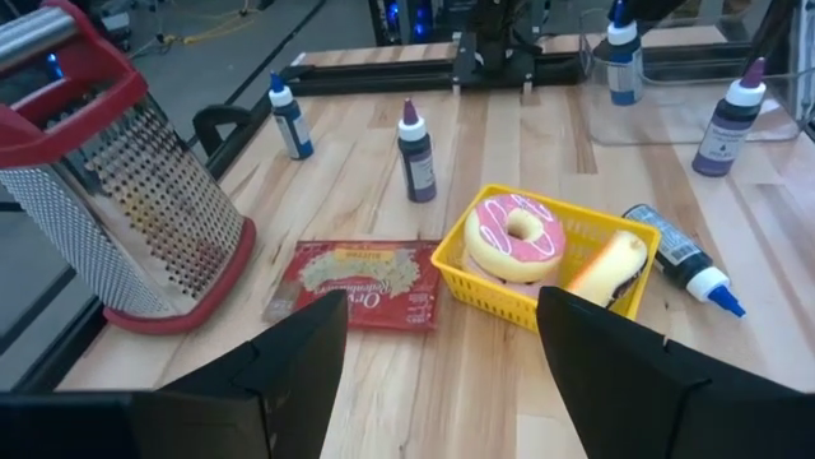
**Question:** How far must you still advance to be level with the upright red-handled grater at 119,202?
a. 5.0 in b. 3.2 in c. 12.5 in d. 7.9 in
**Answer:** d. 7.9 in

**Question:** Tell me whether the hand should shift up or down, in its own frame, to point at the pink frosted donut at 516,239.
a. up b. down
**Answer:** b. down

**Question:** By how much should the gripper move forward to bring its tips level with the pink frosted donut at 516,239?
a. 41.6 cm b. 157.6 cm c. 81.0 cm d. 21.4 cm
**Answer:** d. 21.4 cm

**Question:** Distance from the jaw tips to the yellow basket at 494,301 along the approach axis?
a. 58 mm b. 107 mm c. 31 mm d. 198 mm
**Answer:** d. 198 mm

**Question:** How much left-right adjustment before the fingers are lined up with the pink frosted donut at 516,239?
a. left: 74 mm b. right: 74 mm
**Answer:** b. right: 74 mm

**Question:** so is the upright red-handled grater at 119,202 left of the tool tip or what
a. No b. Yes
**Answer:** b. Yes

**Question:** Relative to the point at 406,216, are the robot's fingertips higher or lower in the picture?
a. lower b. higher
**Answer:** a. lower

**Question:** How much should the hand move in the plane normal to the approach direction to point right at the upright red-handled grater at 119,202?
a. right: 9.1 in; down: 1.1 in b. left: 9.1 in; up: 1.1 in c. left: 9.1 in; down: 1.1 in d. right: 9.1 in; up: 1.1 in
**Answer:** c. left: 9.1 in; down: 1.1 in

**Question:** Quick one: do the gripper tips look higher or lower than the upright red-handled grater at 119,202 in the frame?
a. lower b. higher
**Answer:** a. lower

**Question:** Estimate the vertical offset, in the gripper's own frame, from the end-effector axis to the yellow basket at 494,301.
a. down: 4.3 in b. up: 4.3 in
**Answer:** a. down: 4.3 in

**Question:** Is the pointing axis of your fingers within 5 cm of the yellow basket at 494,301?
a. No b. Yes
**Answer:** a. No

